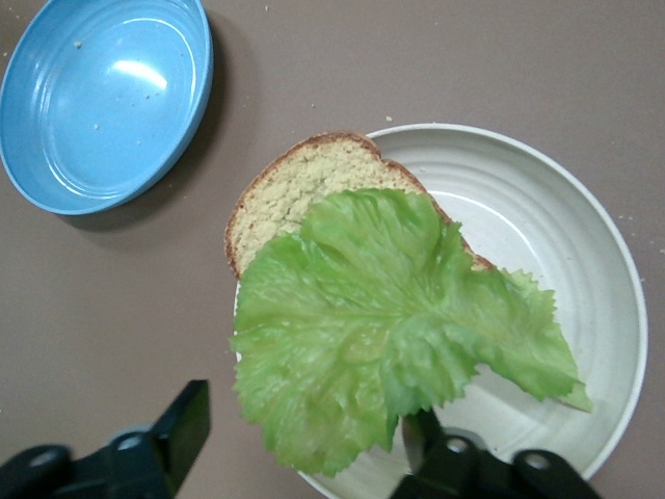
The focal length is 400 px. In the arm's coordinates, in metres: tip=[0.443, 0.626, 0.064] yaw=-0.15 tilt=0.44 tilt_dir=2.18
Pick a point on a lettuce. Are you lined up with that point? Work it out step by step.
Lettuce: pixel (368, 319)
Where the gripper would land: (308, 397)
Gap right in the image ≈ 0.033 m
Gap up in the image ≈ 0.030 m
Image right, in the arm's axes = (cos(yaw), sin(yaw)) = (cos(-0.15), sin(-0.15)) = (0.989, -0.149)
Image up, in the arm's axes = (-sin(yaw), cos(yaw)) = (0.149, 0.989)
Move = gap right · image right + gap up · image up = 0.033 · (0.989, -0.149) + 0.030 · (0.149, 0.989) = (0.037, 0.025) m
Target = tip + move = (0.443, 0.626) + (0.037, 0.025) = (0.480, 0.651) m
Distance to move = √(0.037² + 0.025²) = 0.045 m
Lined up (within 0.02 m)? 0.045 ≥ 0.02, so no
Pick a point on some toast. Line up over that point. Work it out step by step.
Toast: pixel (334, 161)
Where the gripper would land: (308, 397)
Gap right in the image ≈ 0.004 m
Gap up in the image ≈ 0.114 m
Image right, in the arm's axes = (cos(yaw), sin(yaw)) = (cos(-0.15), sin(-0.15)) = (0.989, -0.149)
Image up, in the arm's axes = (-sin(yaw), cos(yaw)) = (0.149, 0.989)
Move = gap right · image right + gap up · image up = 0.004 · (0.989, -0.149) + 0.114 · (0.149, 0.989) = (0.021, 0.112) m
Target = tip + move = (0.443, 0.626) + (0.021, 0.112) = (0.464, 0.738) m
Distance to move = √(0.021² + 0.112²) = 0.114 m
Already lined up (within 0.02 m)? 0.114 ≥ 0.02, so no
